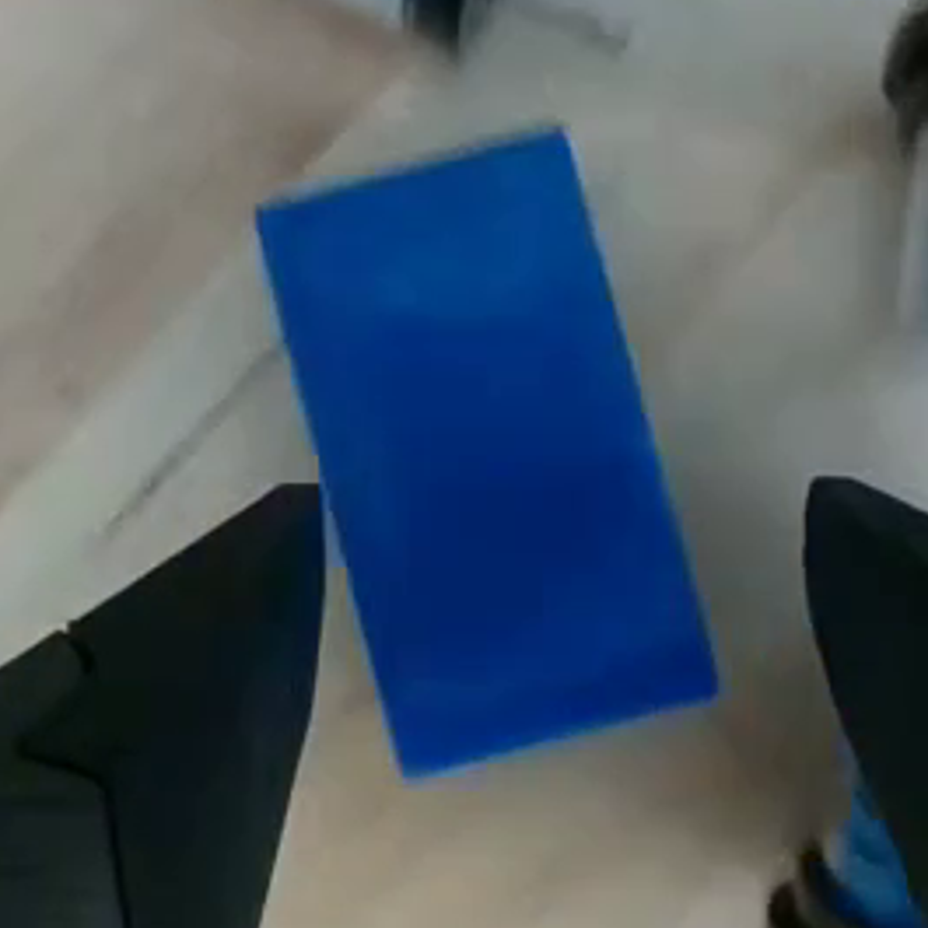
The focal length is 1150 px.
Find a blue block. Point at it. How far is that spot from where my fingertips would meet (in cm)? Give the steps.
Where the fingertips would meet: at (590, 541), depth ≈ 10.9 cm
Blue block: at (488, 453), depth ≈ 11.9 cm
Ahead = object depth - fingertip depth = 11.9 - 10.9 = 1.0 cm
Right of the fingertips ≈ -1.0 cm
Down from the fingertips ≈ -0.7 cm
Straight-line distance = √(ahead² + right² + down²) = √(1.0² + (-1.0)² + (-0.7)²) = 1.6 cm
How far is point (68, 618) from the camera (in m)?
0.131
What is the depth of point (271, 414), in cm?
13.4
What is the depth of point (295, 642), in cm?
9.3
